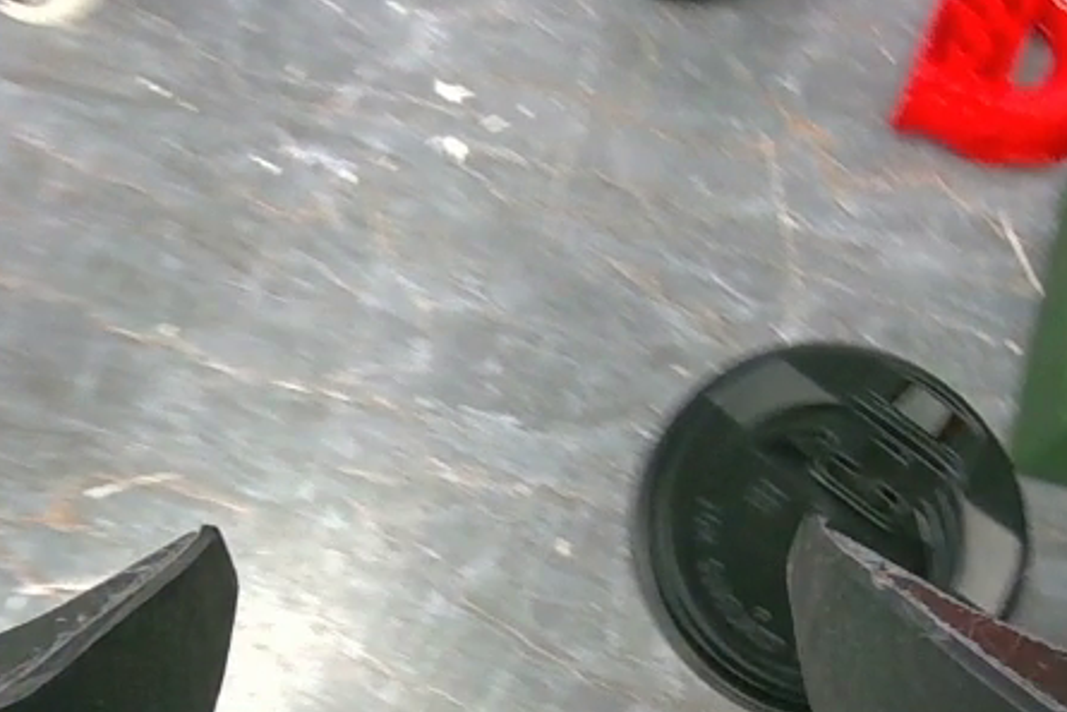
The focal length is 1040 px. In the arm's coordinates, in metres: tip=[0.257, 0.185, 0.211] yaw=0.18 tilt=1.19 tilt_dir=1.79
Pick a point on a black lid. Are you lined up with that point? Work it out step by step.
Black lid: pixel (826, 430)
Going straight down, the gripper lands at: (571, 665)
Gap right in the picture ≈ 0.064 m
Gap up in the picture ≈ 0.042 m
Picture right, in the arm's axes = (cos(yaw), sin(yaw)) = (cos(0.18), sin(0.18)) = (0.984, 0.179)
Picture up, in the arm's axes = (-sin(yaw), cos(yaw)) = (-0.179, 0.984)
Move = gap right * picture right + gap up * picture up = 0.064 * (0.984, 0.179) + 0.042 * (-0.179, 0.984) = (0.055, 0.053) m
Goal = tip + move = (0.257, 0.185) + (0.055, 0.053) = (0.312, 0.238) m
Distance to move = sqrt(0.055^2 + 0.053^2) = 0.076 m
Lined up (within 0.02 m)? 0.076 >= 0.02, so no
